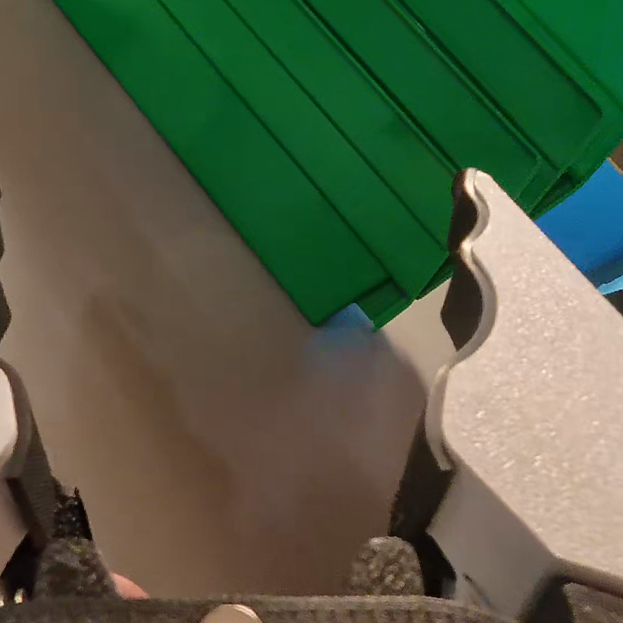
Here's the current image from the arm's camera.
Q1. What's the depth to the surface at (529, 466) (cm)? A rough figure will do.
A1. 8 cm

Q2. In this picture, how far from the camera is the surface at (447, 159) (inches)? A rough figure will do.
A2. 10 in

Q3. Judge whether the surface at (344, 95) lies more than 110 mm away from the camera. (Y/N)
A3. Y

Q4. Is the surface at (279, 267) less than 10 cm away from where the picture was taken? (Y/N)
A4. N

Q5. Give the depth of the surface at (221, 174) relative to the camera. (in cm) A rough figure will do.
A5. 30 cm

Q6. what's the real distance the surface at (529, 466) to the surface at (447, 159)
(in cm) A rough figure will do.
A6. 20 cm

